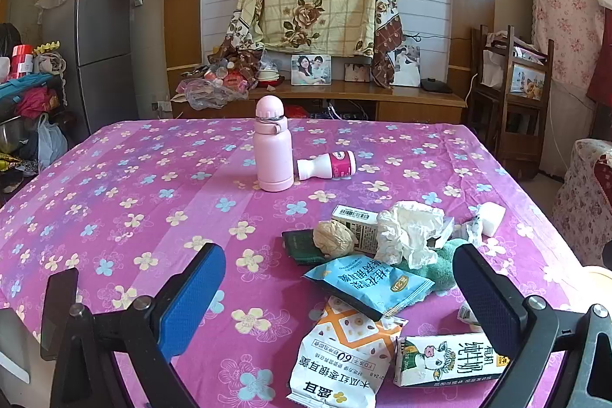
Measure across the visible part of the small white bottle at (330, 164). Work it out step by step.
True span ≈ 10.9 cm
Edges: (298, 169), (355, 162)
Apparent span = √((355 - 298)² + (169 - 162)²) = 57 px
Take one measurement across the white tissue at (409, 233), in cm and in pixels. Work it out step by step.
True span ≈ 5.9 cm
Edges: (377, 229), (430, 237)
Apparent span = √((430 - 377)² + (237 - 229)²) = 54 px
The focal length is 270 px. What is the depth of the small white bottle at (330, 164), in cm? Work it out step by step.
Depth = focal length × true span / apparent span = 270 × 10.9 / 57 = 51.6 cm
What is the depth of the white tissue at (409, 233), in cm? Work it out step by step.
Depth = focal length × true span / apparent span = 270 × 5.9 / 54 = 29.5 cm
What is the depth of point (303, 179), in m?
0.518
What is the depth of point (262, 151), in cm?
44.2
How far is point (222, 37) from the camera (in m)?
1.572
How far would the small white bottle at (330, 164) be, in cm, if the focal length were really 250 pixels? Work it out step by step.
Depth = focal length × true span / apparent span = 250 × 10.9 / 57 = 47.8 cm
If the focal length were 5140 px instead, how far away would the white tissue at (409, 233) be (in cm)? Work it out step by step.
Depth = focal length × true span / apparent span = 5140 × 5.9 / 54 = 561.6 cm
